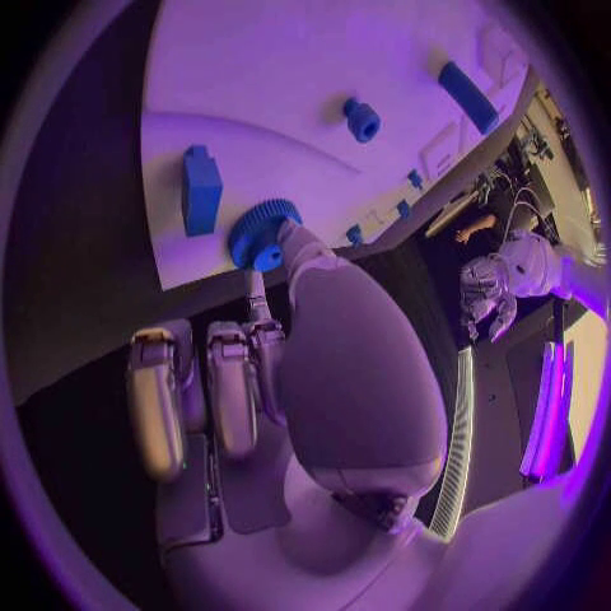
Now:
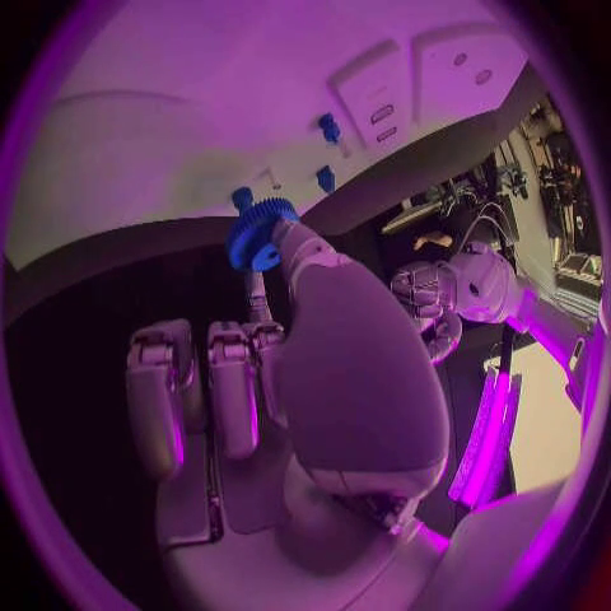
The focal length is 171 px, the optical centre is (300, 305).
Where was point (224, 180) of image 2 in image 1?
[349, 221]
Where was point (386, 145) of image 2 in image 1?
[441, 174]
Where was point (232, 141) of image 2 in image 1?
[365, 196]
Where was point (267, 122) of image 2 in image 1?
[385, 182]
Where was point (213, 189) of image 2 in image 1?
[340, 228]
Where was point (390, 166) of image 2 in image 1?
[440, 184]
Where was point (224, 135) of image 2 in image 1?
[363, 192]
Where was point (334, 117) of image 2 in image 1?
[416, 170]
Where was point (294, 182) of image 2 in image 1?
[382, 215]
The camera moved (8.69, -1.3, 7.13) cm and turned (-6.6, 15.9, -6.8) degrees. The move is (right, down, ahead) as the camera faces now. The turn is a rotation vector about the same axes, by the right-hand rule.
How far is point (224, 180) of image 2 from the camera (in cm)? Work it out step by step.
Match in image 1: (349, 221)
Lens distortion: too large to triangulate
Estimated depth ≈ 13.2 cm
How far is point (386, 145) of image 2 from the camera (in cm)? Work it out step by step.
Match in image 1: (441, 174)
Lens distortion: too large to triangulate
Estimated depth ≈ 16.4 cm
